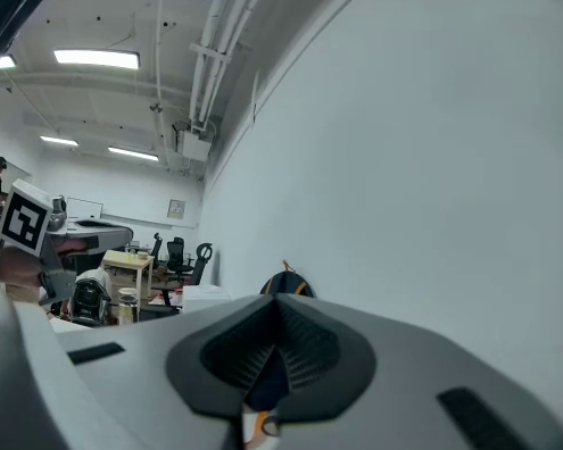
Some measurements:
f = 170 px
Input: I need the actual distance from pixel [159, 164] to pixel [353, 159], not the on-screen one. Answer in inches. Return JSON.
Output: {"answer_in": 193.7}
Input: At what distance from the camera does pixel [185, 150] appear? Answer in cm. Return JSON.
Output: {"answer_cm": 268.6}
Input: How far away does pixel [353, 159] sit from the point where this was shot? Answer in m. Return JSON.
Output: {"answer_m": 0.368}
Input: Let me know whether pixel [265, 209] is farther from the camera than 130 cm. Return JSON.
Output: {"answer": false}
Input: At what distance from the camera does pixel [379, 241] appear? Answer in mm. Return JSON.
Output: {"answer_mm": 297}
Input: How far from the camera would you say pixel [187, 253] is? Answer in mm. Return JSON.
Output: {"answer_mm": 4215}
